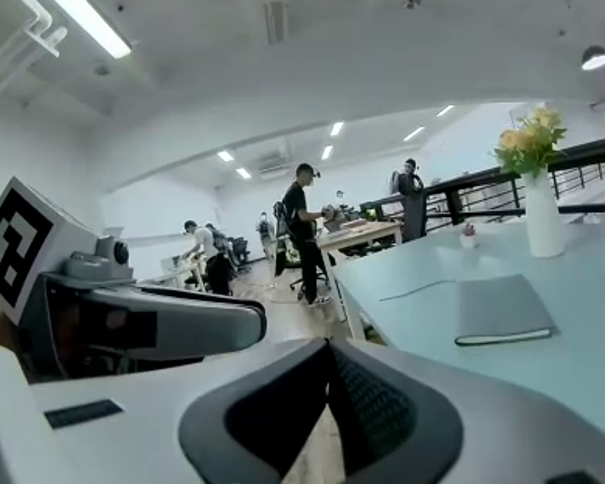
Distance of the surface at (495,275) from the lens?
Somewhere near 462 millimeters.
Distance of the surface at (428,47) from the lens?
Somewhere near 2410 millimeters.
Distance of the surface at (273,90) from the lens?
Somewhere near 2657 millimeters.
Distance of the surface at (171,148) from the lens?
Somewhere near 2773 millimeters.
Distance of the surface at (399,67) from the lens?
Somewhere near 2536 millimeters.
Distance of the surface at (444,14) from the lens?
Somewhere near 2218 millimeters.
